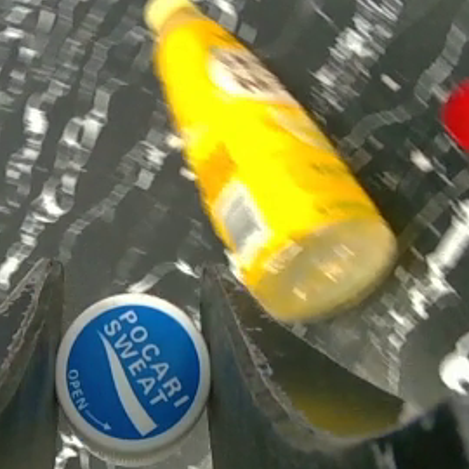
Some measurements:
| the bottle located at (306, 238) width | 6.2 centimeters |
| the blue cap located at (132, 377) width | 2.9 centimeters |
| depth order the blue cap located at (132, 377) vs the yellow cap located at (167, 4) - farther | The yellow cap |
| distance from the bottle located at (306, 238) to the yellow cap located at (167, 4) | 20.6 centimeters |
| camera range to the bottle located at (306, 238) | 28.0 centimeters |
